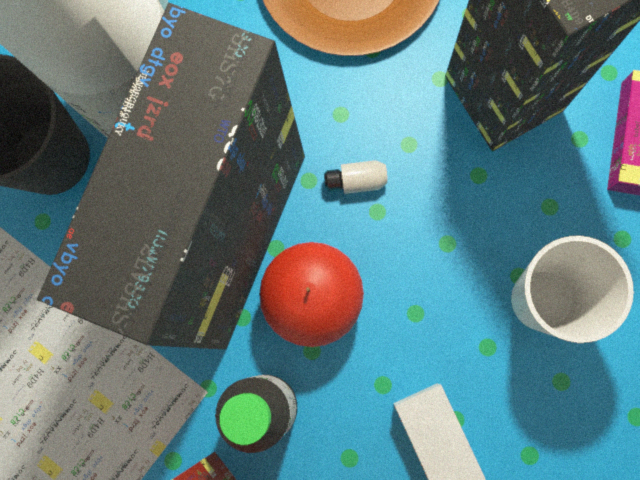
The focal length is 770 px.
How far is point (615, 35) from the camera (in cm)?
44.2
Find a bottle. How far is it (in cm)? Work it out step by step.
Position in the image: (256, 413)
Opposite edges: (230, 386), (281, 437)
Size in pixels = sqrt((281 - 230)^2 + (437 - 386)^2) = 72 px
Physical size: about 4.7 cm
Distance from the camera = focal length * physical size / size in pixels = 770 * 4.7 / 72 = 50.3 cm
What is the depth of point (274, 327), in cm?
54.2
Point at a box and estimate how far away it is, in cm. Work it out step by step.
Position in the image: (183, 189)
Opposite edges: (126, 336), (251, 32)
Size in pixels = sqrt((251 - 126)^2 + (336 - 32)^2) = 329 px
Physical size: about 16.1 cm
Distance from the camera = focal length * physical size / size in pixels = 770 * 16.1 / 329 = 37.7 cm
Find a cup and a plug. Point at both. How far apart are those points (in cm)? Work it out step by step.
Cup: pixel (574, 290), depth: about 57.2 cm
Plug: pixel (357, 177), depth: about 58.2 cm
Offset in the image plane: about 18.1 cm
Depth offset = 58.2 - 57.2 = 1.0 cm
Distance = sqrt(offset in the image plane^2 + depth offset^2) = sqrt(18.1^2 + 1.0^2) = 18.1 cm
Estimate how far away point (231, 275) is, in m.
0.499
